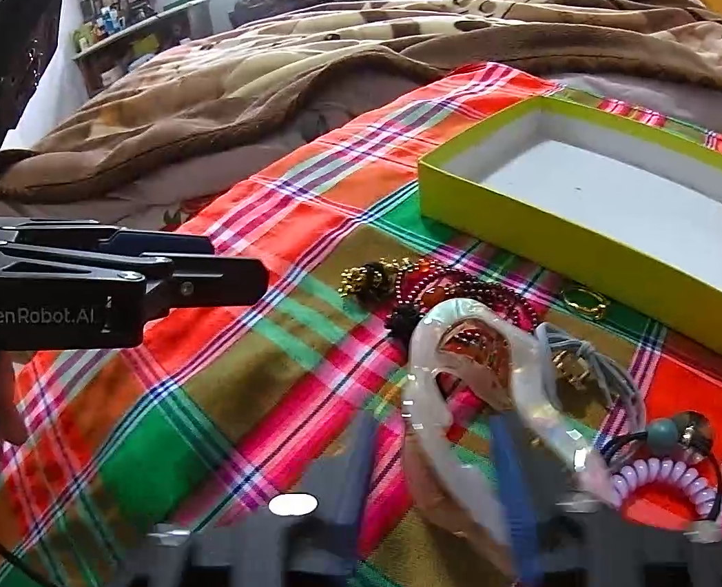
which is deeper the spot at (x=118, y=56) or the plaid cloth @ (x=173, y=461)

The spot at (x=118, y=56).

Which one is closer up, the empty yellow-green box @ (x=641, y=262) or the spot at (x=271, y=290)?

The empty yellow-green box @ (x=641, y=262).

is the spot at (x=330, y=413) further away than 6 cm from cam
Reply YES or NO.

YES.

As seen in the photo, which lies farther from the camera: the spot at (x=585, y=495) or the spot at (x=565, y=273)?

The spot at (x=565, y=273).

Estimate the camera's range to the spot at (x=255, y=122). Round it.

51 cm.

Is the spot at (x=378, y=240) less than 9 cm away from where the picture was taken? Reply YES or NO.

NO.

